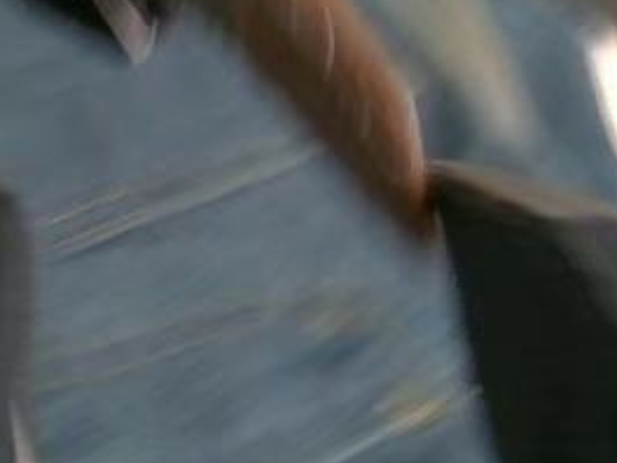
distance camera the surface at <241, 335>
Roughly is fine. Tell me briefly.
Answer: Looks like 24 cm.
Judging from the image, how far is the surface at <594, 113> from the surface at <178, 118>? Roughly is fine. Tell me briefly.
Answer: Estimated: 21 cm.
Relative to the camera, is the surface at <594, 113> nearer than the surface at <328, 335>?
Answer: no
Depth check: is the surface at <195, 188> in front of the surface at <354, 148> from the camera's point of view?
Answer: no
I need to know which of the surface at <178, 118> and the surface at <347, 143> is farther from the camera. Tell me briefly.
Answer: The surface at <178, 118>.
